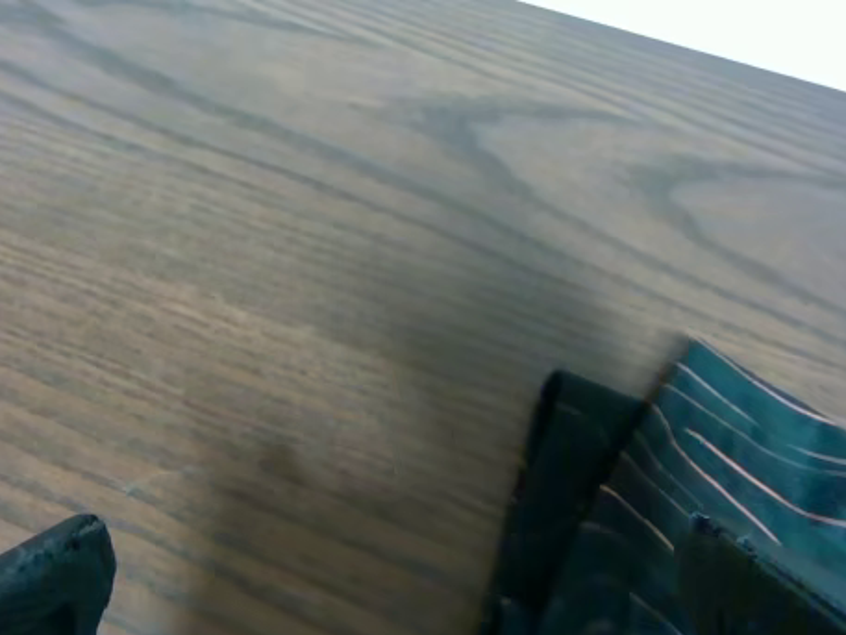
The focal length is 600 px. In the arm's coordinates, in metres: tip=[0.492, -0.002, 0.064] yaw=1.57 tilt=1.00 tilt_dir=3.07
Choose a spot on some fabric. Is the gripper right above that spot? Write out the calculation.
Fabric: pixel (722, 452)
Spot straight below the gripper: (359, 603)
Error right in the image ≈ 0.107 m
Error up in the image ≈ 0.042 m
Image right, in the arm's axes = (cos(yaw), sin(yaw)) = (cos(1.57), sin(1.57)) = (0.001, 1.000)
Image up, in the arm's axes = (-sin(yaw), cos(yaw)) = (-1.000, 0.001)
Move = error right · image right + error up · image up = 0.107 · (0.001, 1.000) + 0.042 · (-1.000, 0.001) = (-0.042, 0.107) m
Goal = tip + move = (0.492, -0.002) + (-0.042, 0.107) = (0.450, 0.105) m
Length of the move = √((-0.042)² + 0.107²) = 0.115 m
Lined up (within 0.02 m)? 0.115 ≥ 0.02, so no
